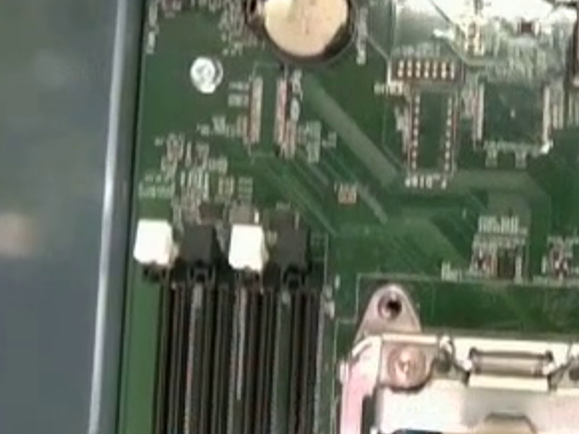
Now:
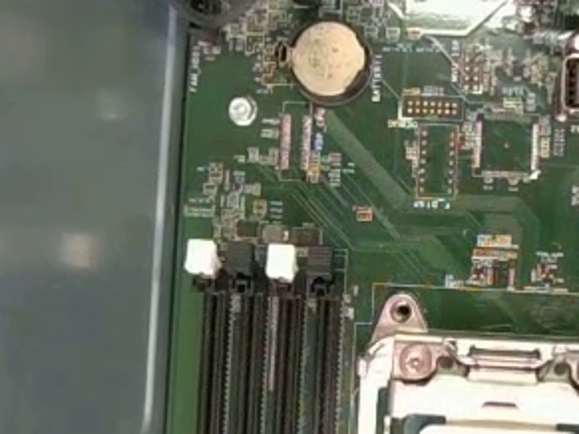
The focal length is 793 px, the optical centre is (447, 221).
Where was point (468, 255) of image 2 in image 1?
[468, 242]
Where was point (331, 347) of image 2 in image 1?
[308, 348]
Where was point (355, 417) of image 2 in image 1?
[336, 430]
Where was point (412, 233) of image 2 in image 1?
[403, 216]
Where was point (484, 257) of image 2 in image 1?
[487, 244]
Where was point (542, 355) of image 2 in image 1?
[555, 358]
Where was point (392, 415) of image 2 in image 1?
[380, 428]
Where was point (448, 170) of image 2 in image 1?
[445, 142]
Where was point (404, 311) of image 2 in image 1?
[394, 306]
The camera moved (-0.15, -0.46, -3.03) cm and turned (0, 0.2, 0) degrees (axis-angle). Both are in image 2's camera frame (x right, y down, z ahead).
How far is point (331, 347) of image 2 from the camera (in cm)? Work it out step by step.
Same point in image 1: (308, 348)
Lens distortion: small
Without the rotation = (308, 348) rotated by (0, -0.2, 0) degrees = (305, 348)
Parallax in x = 305 − 331 = -26 px
Pixels from centre = 305 − 447 = -142 px
Depth = (focal length × move right − pixels from centre × move ahead) / parallax = (793 × (-0.15) − (-142) × (-3.03)) / (-26) = (-118.95 − 430.26) / (-26) = -549.21 / (-26) = 21.1 cm
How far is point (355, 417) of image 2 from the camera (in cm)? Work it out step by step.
Same point in image 1: (336, 430)
Lens distortion: small
Without the rotation = (336, 430) rotated by (0, -0.2, 0) degrees = (333, 430)
Parallax in x = 333 − 355 = -22 px
Pixels from centre = 333 − 447 = -114 px
Depth = (focal length × move right − pixels from centre × move ahead) / parallax = (793 × (-0.15) − (-114) × (-3.03)) / (-22) = (-118.95 − 345.42) / (-22) = -464.37 / (-22) = 21.1 cm
